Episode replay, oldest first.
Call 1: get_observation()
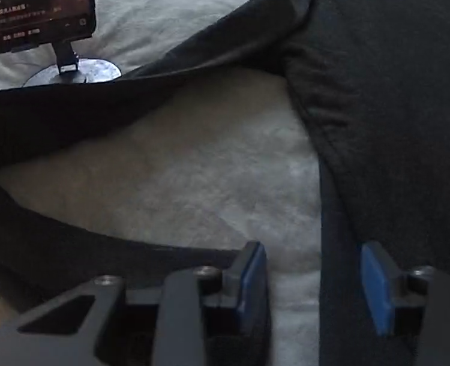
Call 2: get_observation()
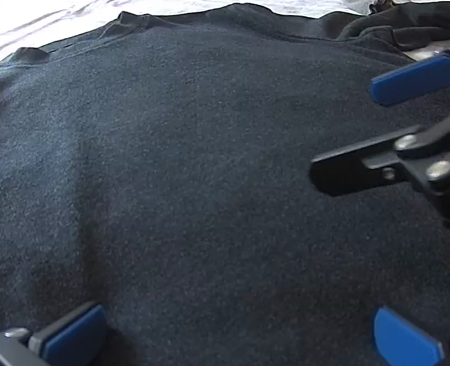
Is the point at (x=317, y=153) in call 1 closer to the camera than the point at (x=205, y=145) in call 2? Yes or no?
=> No
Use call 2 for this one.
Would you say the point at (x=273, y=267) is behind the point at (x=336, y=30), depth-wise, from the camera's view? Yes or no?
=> No
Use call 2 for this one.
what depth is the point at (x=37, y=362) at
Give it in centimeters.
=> 8 centimeters
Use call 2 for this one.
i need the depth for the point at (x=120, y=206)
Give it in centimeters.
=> 19 centimeters
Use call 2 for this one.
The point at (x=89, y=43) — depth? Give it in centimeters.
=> 38 centimeters
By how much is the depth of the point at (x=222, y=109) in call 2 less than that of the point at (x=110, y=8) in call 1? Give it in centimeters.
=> 12 centimeters
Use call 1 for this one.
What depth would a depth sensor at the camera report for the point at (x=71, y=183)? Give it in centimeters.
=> 25 centimeters
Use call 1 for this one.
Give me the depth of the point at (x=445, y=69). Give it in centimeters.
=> 35 centimeters
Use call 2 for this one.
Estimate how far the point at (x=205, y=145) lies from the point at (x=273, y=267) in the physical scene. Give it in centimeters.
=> 10 centimeters
